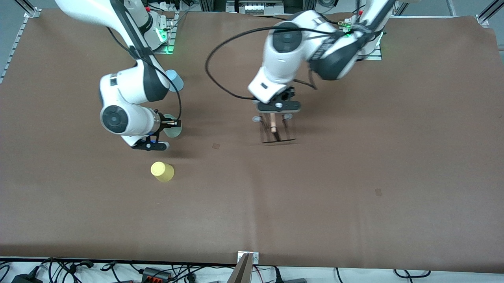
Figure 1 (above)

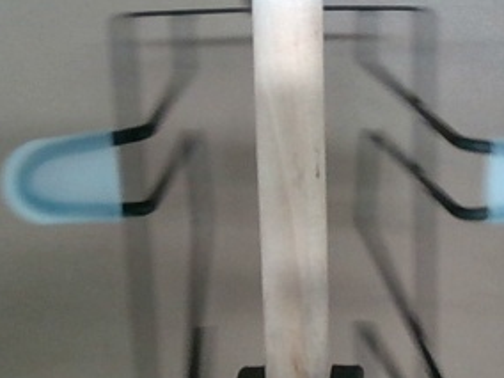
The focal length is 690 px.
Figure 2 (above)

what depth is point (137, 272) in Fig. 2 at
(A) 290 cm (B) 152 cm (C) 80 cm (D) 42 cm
D
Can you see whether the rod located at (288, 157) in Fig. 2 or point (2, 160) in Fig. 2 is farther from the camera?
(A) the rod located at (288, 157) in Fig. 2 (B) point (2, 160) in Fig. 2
B
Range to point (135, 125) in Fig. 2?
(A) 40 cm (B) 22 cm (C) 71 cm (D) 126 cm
A
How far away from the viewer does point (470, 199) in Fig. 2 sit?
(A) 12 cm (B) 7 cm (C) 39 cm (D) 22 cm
C
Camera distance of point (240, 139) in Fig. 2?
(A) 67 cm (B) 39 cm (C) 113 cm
B
